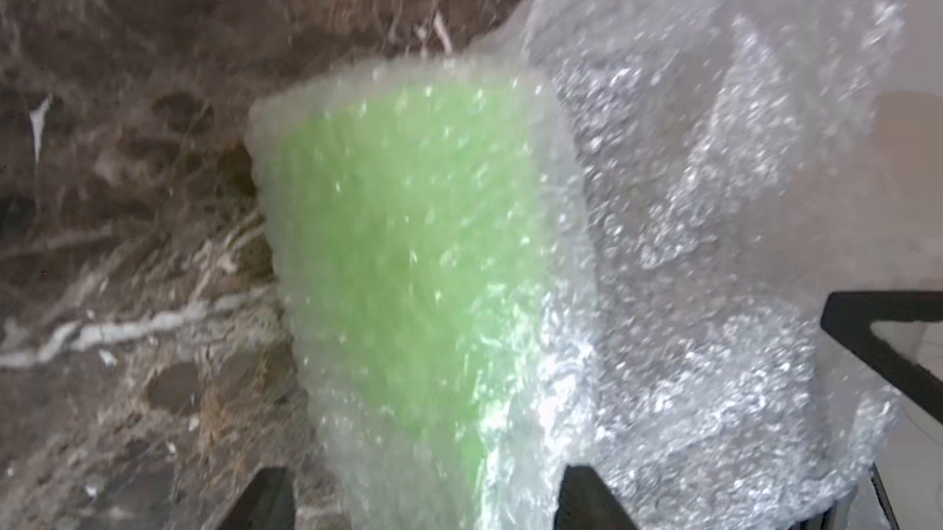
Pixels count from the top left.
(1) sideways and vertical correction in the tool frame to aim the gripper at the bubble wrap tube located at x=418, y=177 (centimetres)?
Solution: Left 0.2 cm, then up 2.6 cm.
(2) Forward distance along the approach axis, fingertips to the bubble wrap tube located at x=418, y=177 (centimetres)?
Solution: Approximately 6.8 cm.
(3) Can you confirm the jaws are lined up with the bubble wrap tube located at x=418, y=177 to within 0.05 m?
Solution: Yes.
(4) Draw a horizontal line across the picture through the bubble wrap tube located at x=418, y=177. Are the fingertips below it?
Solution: Yes.
